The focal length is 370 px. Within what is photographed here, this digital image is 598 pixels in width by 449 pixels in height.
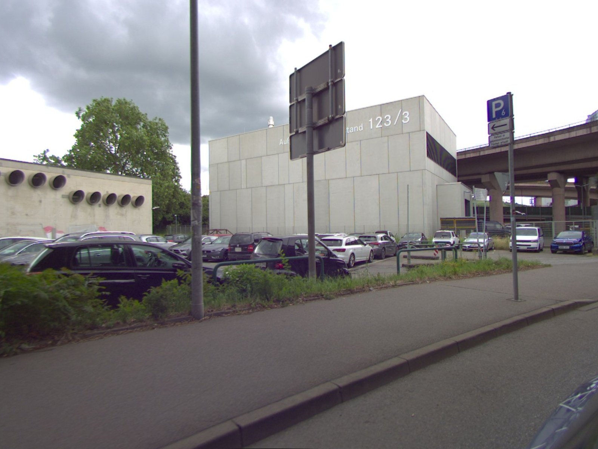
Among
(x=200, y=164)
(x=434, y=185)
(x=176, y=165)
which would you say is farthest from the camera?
(x=176, y=165)

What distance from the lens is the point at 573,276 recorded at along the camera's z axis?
10.3 metres

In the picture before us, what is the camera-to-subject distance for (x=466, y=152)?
63831mm

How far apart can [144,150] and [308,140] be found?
42340 millimetres

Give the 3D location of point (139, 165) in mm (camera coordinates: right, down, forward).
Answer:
(-23439, -8387, 53031)

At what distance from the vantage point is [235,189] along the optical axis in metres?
57.5

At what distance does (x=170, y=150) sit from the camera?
48.1m

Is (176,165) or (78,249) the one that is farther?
(176,165)

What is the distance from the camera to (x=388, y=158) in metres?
45.2

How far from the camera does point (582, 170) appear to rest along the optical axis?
272 ft

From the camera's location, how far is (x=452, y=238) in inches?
1194

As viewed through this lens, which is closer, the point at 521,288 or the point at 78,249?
the point at 78,249

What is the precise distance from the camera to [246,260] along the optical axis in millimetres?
7697

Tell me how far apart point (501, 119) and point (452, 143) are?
5458cm

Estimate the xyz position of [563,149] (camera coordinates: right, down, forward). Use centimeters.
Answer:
(3545, -976, 5245)

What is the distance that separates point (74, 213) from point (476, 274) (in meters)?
30.1

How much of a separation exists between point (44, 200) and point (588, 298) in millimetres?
32239

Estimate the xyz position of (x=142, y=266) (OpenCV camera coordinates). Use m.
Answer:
(-2.92, 0.75, 6.72)

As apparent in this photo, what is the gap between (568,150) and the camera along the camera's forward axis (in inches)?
2036

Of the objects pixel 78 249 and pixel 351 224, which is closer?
pixel 78 249

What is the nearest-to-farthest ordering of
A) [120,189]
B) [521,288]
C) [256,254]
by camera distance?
[521,288] → [256,254] → [120,189]

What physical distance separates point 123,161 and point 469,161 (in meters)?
57.5

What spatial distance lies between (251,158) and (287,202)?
9.33m
